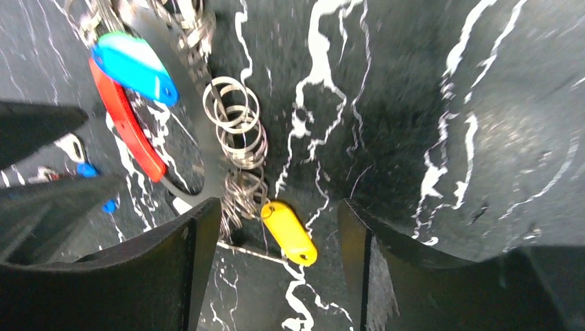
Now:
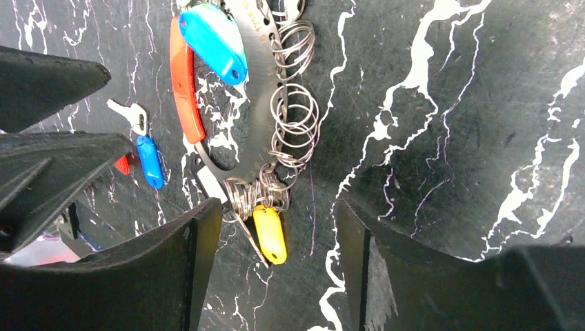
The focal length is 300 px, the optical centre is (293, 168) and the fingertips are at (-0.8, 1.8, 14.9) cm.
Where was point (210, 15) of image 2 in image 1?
[119, 41]
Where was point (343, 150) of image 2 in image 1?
[271, 151]
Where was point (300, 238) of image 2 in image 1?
[253, 241]
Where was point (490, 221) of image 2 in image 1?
[415, 200]
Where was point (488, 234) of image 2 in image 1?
[416, 212]
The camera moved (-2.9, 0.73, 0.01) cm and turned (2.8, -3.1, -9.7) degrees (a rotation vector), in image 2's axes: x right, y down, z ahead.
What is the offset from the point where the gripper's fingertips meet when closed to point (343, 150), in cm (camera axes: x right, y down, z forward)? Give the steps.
Same point in image 1: (271, 151)
Lens distortion: small
Corrected for the turn = (271, 151) rotated by (-2.8, 3.1, 9.7) degrees = (289, 164)
Parallax in x = 289 − 343 = -54 px
Pixels from centre = 289 − 293 = -4 px
Depth = (focal length × move right − pixels from centre × move ahead) / parallax = (300 × (-2.9) − (-4) × 0.01) / (-54) = (-870 − (-0.04)) / (-54) = -869.96 / (-54) = 16.1 cm
Right of the camera = (x − centre x) × depth / focal length = (343 − 293) × 16.1 / 300 = 2.7 cm
Down from the camera = (y − centre y) × depth / focal length = (150 − 168) × 16.1 / 300 = -1.0 cm
From the fingertips = (right, down, depth) − fingertips = (2.7, -1.0, 16.1) − (-0.8, 1.8, 14.9) = (3.5, -2.8, 1.2) cm
Would the fingertips close on that exact spot? no
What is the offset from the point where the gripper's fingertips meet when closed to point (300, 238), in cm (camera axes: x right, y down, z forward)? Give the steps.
Same point in image 1: (253, 241)
Lens distortion: small
Corrected for the turn = (253, 241) rotated by (-2.8, 3.1, 9.7) degrees = (256, 250)
Parallax in x = 256 − 300 = -44 px
Pixels from centre = 256 − 293 = -37 px
Depth = (focal length × move right − pixels from centre × move ahead) / parallax = (300 × (-2.9) − (-37) × 0.01) / (-44) = (-870 − (-0.37)) / (-44) = -869.63 / (-44) = 19.8 cm
Right of the camera = (x − centre x) × depth / focal length = (300 − 293) × 19.8 / 300 = 0.5 cm
Down from the camera = (y − centre y) × depth / focal length = (238 − 168) × 19.8 / 300 = 4.6 cm
From the fingertips = (right, down, depth) − fingertips = (0.5, 4.6, 19.8) − (-0.8, 1.8, 14.9) = (1.3, 2.8, 4.9) cm
Would the fingertips close on that exact spot? no
